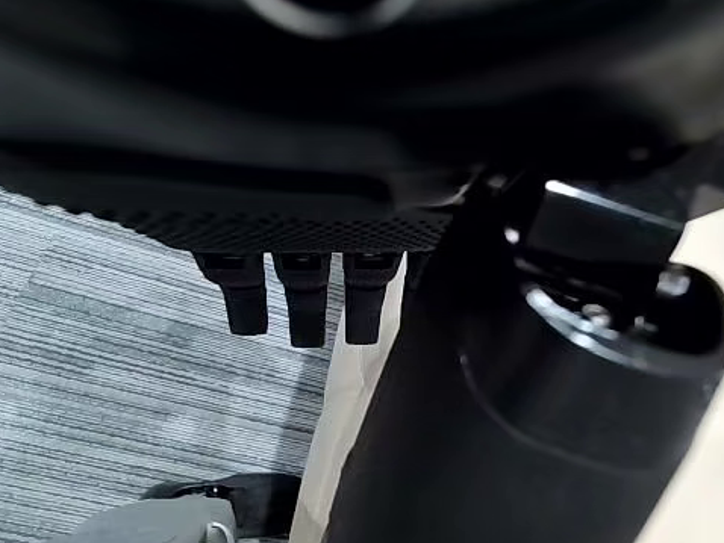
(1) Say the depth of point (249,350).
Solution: 616 mm
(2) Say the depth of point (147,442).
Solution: 554 mm
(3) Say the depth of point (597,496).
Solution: 55 mm
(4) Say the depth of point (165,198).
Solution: 65 mm
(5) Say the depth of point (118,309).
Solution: 591 mm
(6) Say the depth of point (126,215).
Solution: 70 mm
